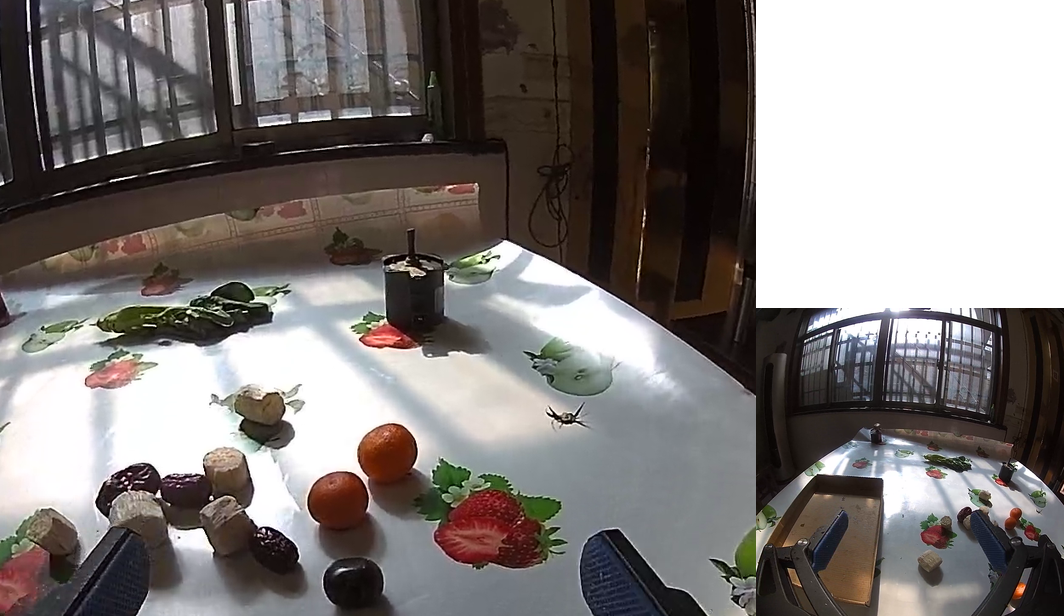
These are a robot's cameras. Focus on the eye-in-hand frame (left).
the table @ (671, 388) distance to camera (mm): 320
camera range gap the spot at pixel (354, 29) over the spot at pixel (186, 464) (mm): 1035
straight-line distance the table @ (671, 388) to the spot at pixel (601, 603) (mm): 279
